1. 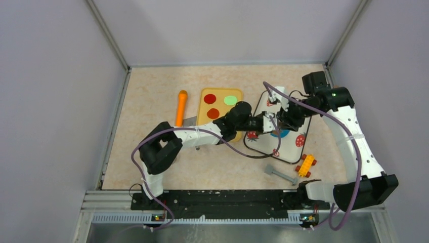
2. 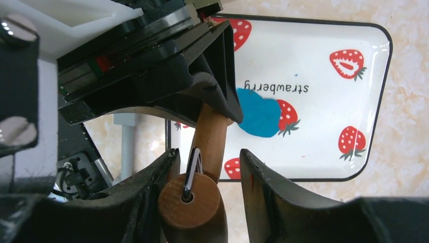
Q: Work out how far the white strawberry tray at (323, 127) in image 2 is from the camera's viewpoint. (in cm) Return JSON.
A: {"value_cm": 38.2}
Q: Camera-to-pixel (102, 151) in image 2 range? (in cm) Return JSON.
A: {"value_cm": 36.7}
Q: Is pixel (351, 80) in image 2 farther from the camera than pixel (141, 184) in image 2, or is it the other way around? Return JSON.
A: {"value": "pixel (351, 80) in image 2"}
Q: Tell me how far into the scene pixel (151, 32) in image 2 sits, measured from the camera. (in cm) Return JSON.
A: {"value_cm": 7.7}
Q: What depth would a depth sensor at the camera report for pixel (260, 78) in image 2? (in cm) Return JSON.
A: {"value_cm": 35.3}
